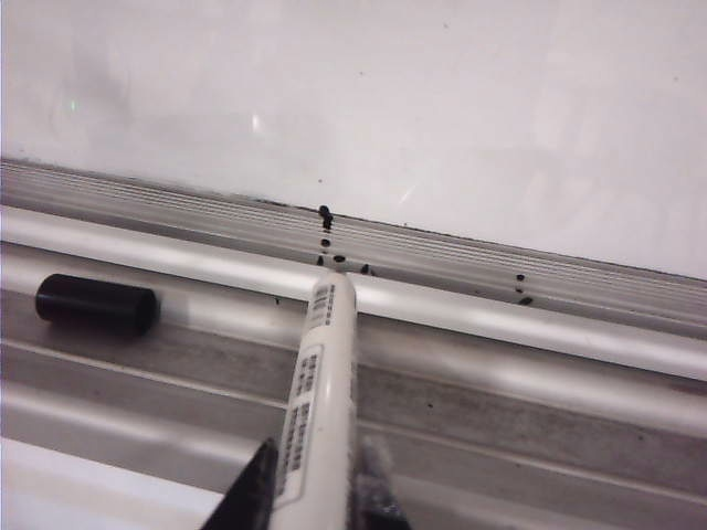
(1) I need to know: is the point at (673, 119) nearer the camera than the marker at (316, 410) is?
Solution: Nope
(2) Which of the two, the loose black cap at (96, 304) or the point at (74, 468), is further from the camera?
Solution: The loose black cap at (96, 304)
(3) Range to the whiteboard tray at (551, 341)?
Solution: 161 mm
